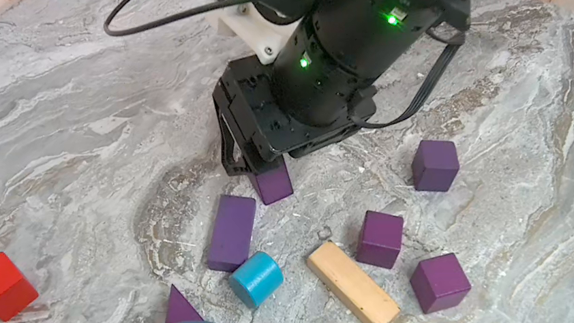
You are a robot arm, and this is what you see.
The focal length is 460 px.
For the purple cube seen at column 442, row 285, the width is 0.04 meters.
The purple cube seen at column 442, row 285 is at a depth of 0.33 meters.
